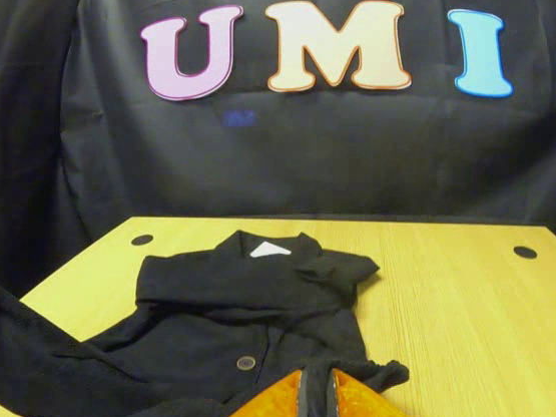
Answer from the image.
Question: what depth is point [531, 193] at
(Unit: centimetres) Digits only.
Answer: 74.3

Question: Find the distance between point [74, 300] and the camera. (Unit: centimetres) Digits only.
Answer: 46.3

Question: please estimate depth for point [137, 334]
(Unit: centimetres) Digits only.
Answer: 36.6

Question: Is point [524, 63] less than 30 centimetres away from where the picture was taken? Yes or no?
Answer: no

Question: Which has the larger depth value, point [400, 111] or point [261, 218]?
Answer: point [261, 218]

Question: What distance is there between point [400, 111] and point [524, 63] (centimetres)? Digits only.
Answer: 40.8

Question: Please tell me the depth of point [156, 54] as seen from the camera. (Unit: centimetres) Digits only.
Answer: 79.8

